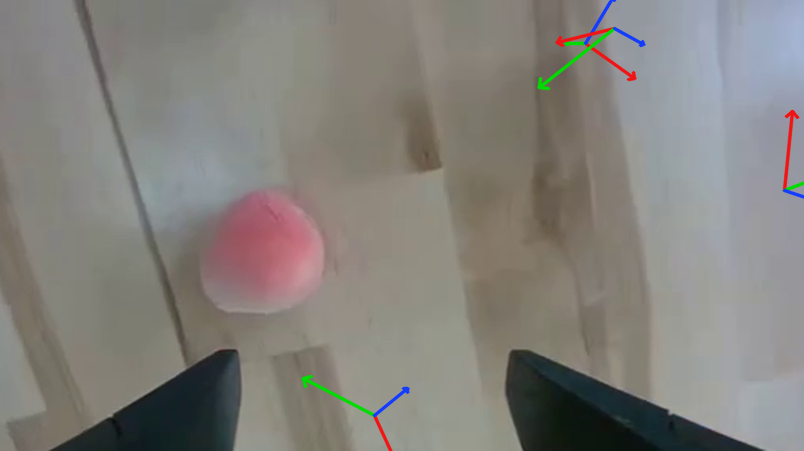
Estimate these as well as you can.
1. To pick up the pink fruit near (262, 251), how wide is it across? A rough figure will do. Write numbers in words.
Four centimetres
